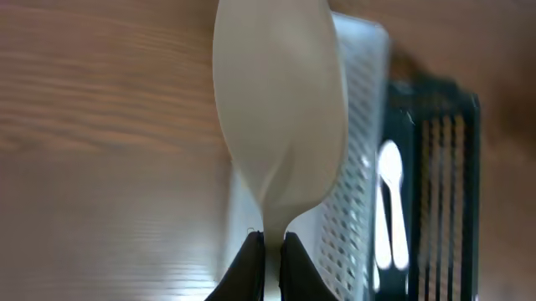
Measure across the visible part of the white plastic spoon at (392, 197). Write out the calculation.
Real size ≈ 16.5 cm
Edge pixels: (388, 140), (397, 267)
Apparent size = √((397 - 388)² + (267 - 140)²) = 127 px
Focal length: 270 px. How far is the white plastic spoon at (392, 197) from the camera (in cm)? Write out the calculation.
Depth = focal length · real size / apparent size = 270 · 16.5 / 127 = 35.1 cm
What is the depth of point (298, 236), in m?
0.326
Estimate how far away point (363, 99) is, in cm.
27.3
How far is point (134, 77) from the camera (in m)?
0.287
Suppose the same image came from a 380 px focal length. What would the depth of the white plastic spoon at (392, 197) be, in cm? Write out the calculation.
Depth = focal length · real size / apparent size = 380 · 16.5 / 127 = 49.4 cm
